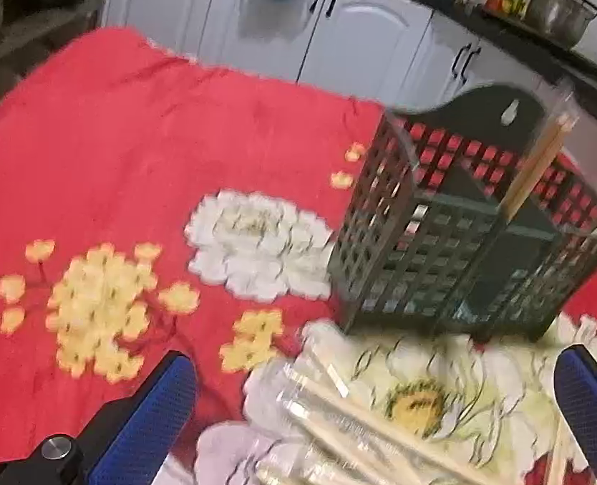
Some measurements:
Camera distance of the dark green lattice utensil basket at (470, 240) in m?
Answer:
0.231 m.
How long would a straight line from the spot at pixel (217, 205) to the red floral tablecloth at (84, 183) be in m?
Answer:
0.105 m.
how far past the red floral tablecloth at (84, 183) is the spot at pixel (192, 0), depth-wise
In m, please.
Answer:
1.125 m.
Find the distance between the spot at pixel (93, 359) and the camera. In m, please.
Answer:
0.205 m.
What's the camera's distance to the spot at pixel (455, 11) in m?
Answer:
1.284 m.
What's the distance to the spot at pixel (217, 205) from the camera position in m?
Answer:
0.324 m.
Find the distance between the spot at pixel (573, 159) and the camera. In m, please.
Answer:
0.706 m.
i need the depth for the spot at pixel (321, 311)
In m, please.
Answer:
0.273 m.
